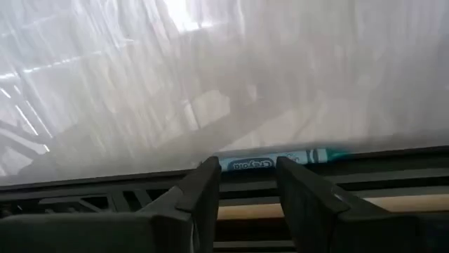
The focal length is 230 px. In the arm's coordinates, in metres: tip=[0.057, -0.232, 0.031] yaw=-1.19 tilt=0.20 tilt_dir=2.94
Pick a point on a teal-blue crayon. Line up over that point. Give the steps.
Teal-blue crayon: at (269, 160)
Going straight down, the gripper lands at: (247, 166)
Gap right in the picture ≈ 0.010 m
Gap up in the picture ≈ 0.004 m
Picture right, in the arm's axes = (cos(yaw), sin(yaw)) = (cos(-1.19), sin(-1.19)) = (0.372, -0.928)
Picture up, in the arm's axes = (-sin(yaw), cos(yaw)) = (0.928, 0.372)
Move = gap right × picture right + gap up × picture up = 0.010 × (0.372, -0.928) + 0.004 × (0.928, 0.372) = (0.007, -0.008) m
New position = tip + move = (0.057, -0.232) + (0.007, -0.008) = (0.064, -0.240) m
Distance to move = √(0.007² + (-0.008)²) = 0.011 m
Lined up before the move (within 0.02 m)? 0.011 < 0.02, so yes
